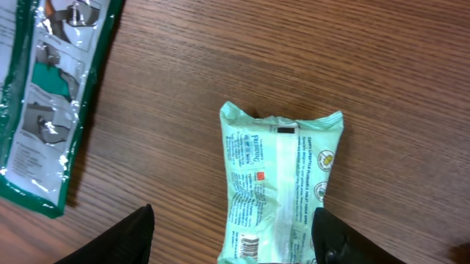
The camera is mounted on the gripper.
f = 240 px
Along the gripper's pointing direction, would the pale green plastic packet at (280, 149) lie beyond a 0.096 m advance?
no
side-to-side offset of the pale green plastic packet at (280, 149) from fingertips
right by 2.9 cm
